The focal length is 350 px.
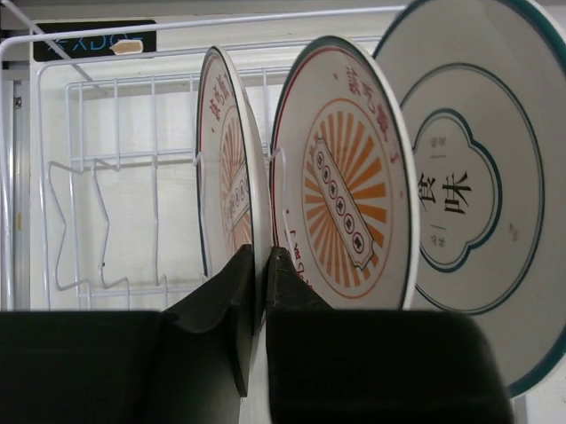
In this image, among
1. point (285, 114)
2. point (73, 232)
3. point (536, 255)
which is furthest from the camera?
point (73, 232)

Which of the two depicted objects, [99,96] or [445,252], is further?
[99,96]

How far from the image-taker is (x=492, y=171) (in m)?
0.159

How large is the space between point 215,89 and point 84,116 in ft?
0.557

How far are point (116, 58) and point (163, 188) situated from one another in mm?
120

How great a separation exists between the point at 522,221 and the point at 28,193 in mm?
357

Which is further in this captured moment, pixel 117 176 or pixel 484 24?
pixel 117 176

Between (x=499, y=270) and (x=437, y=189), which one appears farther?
(x=437, y=189)

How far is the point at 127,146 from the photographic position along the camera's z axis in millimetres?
298

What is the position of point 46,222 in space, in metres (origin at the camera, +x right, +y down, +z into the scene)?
(-0.207, 0.009, 0.298)

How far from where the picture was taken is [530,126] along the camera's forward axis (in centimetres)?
13.4

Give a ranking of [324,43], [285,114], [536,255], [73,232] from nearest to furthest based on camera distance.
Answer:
1. [536,255]
2. [324,43]
3. [285,114]
4. [73,232]

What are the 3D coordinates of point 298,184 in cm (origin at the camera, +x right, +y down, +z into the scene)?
(1.0, -1.9, 23.7)

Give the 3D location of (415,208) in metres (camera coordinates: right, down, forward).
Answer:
(0.048, -0.001, 0.126)

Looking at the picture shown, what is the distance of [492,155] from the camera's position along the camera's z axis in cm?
15.8

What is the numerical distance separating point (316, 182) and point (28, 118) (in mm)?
268

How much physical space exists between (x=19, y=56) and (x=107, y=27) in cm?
8.5

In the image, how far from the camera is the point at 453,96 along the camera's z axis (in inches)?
6.87

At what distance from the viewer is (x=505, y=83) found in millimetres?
142

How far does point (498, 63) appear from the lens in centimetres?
14.2

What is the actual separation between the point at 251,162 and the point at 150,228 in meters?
0.198

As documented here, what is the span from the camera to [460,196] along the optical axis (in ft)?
0.590

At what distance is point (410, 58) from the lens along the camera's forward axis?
0.194 metres
